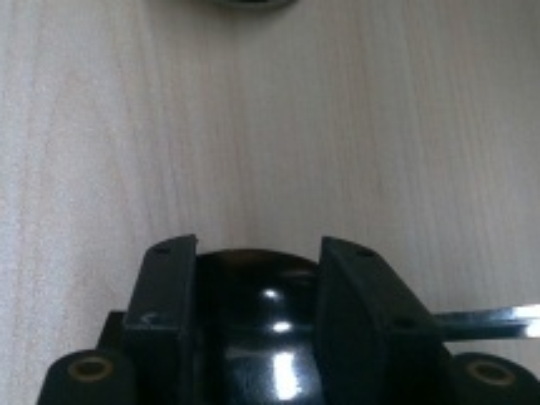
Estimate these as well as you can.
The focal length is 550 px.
how far away is the spot at pixel (54, 81) from the spot at pixel (237, 333)
Report lengths in centimeters.
Answer:
~6.9 cm
The spot at pixel (134, 41) closer than the spot at pixel (237, 333)?
Answer:
nope
What's the distance to the spot at pixel (192, 232) from the camera position, in centimeters?
Answer:
~11.6 cm
How far off is the spot at pixel (134, 174) from whoever took this picture, in centimeters?
Answer:
~11.6 cm
How far do you reckon the spot at pixel (134, 41) is from the spot at pixel (134, 174), in centimeters?
Answer:
~3.1 cm
How far does the spot at pixel (342, 172) lie from the point of view of this shot, in centimeters?
Answer:
~12.7 cm
What's the camera depth reading for the spot at pixel (262, 282), in centimeters?
Answer:
~9.3 cm
